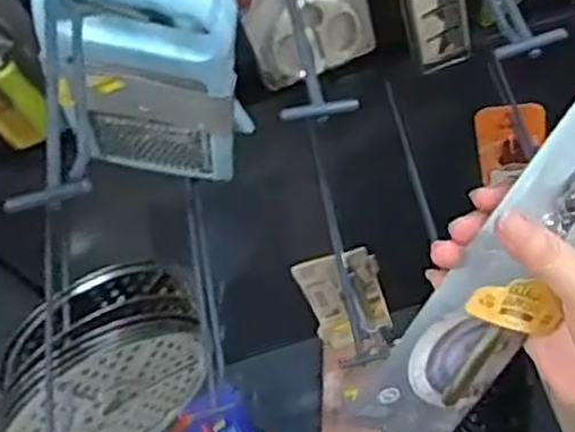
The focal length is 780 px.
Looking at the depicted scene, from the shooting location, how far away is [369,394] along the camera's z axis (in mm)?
389

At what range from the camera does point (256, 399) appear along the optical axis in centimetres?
141.6

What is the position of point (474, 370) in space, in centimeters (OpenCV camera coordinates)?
(9.2, 7.6, 37.5)

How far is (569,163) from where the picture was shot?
1.016ft

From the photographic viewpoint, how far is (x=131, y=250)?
1672mm

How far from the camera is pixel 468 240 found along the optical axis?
33.2 centimetres

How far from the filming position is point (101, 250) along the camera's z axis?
5.477 feet

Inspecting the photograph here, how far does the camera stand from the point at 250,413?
4.599 ft

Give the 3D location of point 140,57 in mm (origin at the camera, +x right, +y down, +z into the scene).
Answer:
(-94, -110, 580)

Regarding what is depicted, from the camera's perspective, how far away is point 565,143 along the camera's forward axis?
1.001 ft

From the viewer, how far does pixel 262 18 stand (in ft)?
2.414

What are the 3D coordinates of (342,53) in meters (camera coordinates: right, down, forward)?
(0.060, -0.165, 0.801)
